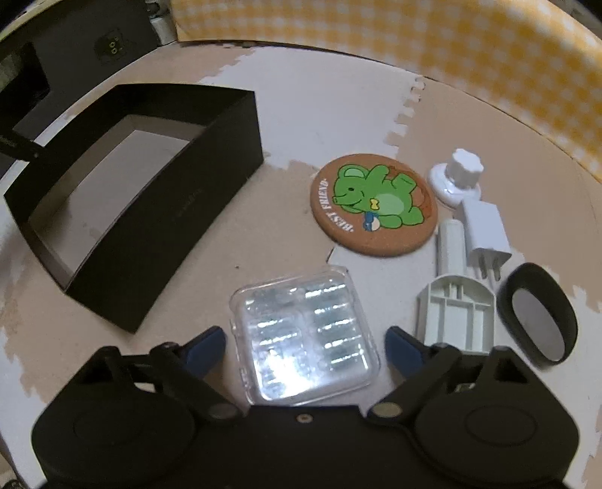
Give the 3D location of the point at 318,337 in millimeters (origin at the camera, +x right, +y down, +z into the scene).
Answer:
(7, 44, 156)

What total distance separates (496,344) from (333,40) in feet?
1.543

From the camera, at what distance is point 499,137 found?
0.274m

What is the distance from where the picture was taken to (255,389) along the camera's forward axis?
0.464ft

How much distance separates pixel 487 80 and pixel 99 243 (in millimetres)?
483

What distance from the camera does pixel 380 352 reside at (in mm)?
156

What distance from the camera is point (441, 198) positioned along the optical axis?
21.0 centimetres

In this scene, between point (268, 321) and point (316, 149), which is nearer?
point (268, 321)

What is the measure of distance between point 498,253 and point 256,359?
0.575 ft

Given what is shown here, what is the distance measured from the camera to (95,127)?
216mm

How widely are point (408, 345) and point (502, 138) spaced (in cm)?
33.0

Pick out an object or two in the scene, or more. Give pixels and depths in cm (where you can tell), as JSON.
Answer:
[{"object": "white plug charger", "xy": [485, 233], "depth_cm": 17.0}, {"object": "white bracket", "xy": [455, 308], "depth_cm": 15.0}, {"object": "clear plastic case", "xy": [304, 334]}, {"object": "black oval band", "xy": [538, 316]}, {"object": "white knob", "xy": [456, 176], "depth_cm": 19.6}, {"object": "green bear", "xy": [374, 205], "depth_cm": 19.8}]

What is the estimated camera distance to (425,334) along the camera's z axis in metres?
0.142

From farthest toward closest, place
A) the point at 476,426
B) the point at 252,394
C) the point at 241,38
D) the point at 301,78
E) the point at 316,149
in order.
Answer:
the point at 241,38 → the point at 301,78 → the point at 316,149 → the point at 252,394 → the point at 476,426

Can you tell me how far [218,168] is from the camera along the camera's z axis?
176mm

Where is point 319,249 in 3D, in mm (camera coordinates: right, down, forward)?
(9, -8, 190)

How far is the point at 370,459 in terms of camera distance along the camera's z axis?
42 mm
